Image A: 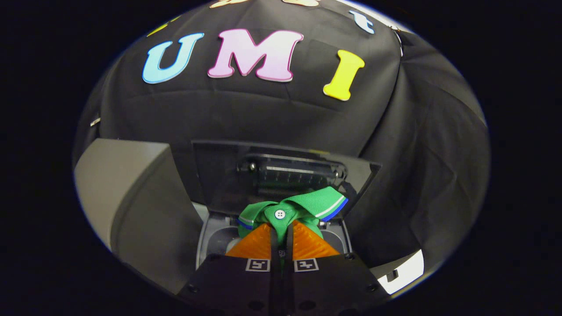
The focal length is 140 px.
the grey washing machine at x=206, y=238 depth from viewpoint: 25.8 cm.
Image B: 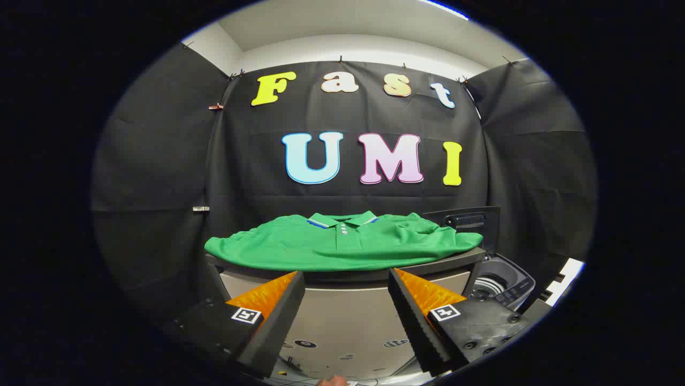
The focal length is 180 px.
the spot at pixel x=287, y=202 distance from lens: 87.3 cm.
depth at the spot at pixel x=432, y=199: 92.4 cm.
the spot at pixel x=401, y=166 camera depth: 91.5 cm.
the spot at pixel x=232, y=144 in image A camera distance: 20.6 cm.
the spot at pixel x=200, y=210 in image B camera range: 69.5 cm.
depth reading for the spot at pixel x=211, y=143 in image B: 74.8 cm.
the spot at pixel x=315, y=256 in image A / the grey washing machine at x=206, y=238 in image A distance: 30.1 cm.
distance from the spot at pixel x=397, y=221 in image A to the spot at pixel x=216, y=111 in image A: 111.0 cm.
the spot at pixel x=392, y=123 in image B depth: 91.0 cm.
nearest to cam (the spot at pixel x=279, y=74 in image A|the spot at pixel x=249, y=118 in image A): The spot at pixel x=279, y=74 in image A.
